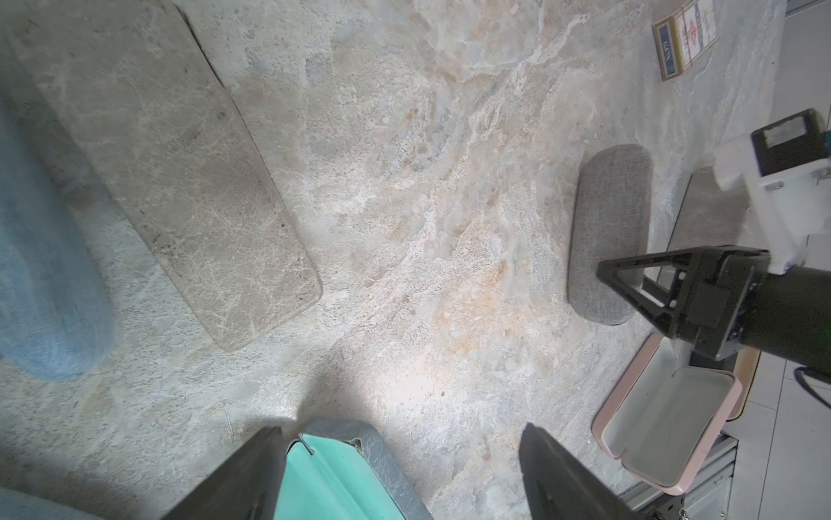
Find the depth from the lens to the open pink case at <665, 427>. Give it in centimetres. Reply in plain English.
The open pink case at <665, 427> lies at roughly 35.8 cm from the camera.

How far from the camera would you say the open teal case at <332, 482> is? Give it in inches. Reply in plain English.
The distance between the lens and the open teal case at <332, 482> is 8.6 in.

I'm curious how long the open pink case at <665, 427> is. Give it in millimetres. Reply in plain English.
In real life, the open pink case at <665, 427> is about 159 mm long.

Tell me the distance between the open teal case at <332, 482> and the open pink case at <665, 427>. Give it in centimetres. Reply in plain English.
Measured point to point, the open teal case at <332, 482> and the open pink case at <665, 427> are 40.4 cm apart.

